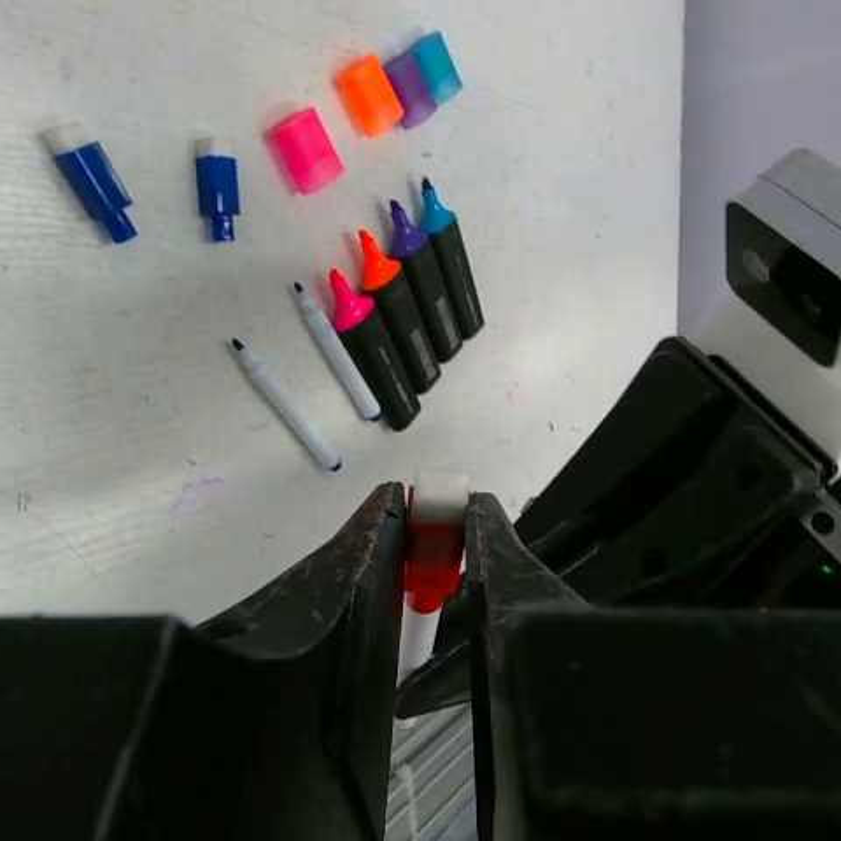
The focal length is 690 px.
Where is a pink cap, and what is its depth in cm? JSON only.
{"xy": [298, 139], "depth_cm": 30.3}
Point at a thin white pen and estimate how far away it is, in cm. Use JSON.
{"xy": [272, 386], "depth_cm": 31.2}
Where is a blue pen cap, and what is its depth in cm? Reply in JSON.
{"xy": [431, 51], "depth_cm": 36.5}
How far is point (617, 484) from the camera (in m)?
0.20
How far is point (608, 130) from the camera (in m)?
0.57
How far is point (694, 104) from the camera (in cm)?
71.7
